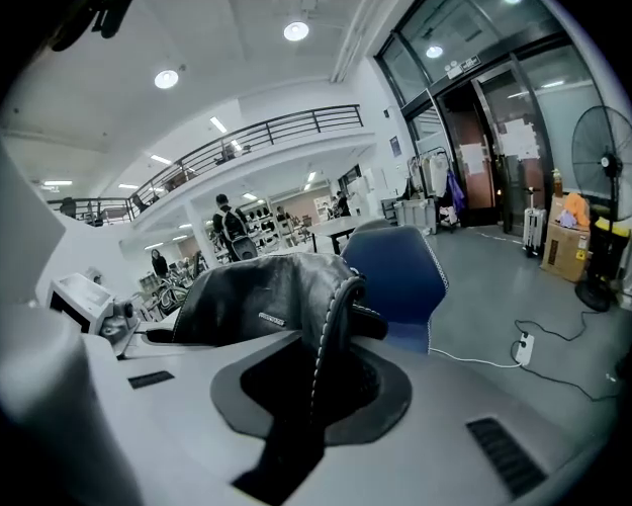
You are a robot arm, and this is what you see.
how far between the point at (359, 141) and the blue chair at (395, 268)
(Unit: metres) Just about 4.333 metres.
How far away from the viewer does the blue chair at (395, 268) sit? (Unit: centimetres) Depth: 52.4 centimetres.
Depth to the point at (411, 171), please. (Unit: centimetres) Approximately 279.5 centimetres.
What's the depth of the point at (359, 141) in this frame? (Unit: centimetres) 349.2 centimetres or so.
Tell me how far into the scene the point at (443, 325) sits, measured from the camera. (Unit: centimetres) Estimated at 84.5 centimetres.
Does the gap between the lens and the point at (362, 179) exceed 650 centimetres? nope
